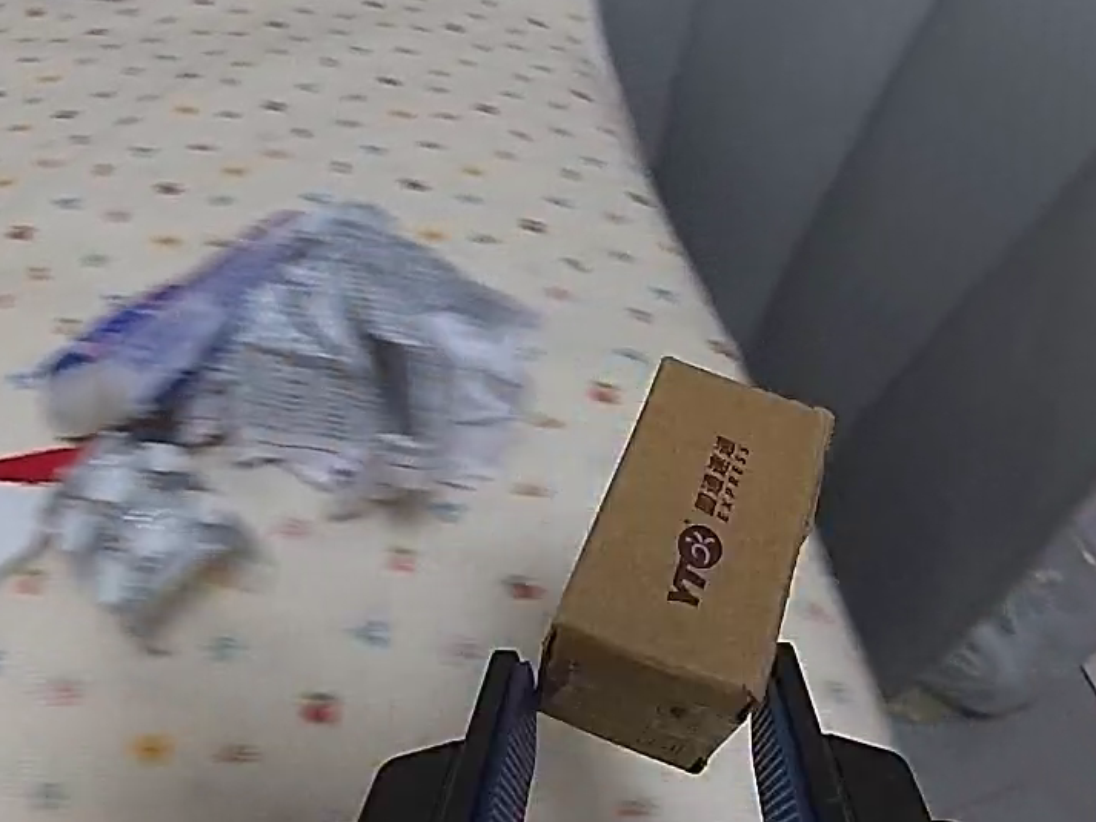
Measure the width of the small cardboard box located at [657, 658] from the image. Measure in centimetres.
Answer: 2.5 centimetres
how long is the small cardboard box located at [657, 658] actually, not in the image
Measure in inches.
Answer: 2.1 inches
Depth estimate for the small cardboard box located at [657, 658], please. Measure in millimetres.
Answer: 106 millimetres
